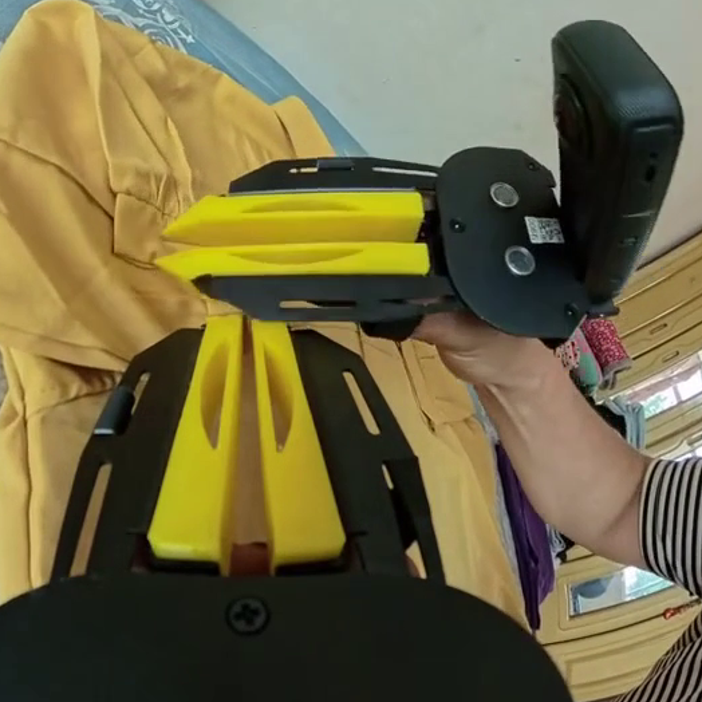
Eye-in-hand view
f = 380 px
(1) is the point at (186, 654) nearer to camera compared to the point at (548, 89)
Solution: Yes.
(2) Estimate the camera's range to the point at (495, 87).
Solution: ~113.3 centimetres.
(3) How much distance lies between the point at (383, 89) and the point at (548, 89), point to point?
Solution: ~68.0 centimetres.
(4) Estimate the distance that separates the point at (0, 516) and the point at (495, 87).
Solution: ~159.4 centimetres.
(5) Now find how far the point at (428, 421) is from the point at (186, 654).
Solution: ~70.8 centimetres.
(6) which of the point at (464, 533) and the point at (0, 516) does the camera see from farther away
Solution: The point at (464, 533).
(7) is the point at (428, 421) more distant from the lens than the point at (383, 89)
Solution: No.
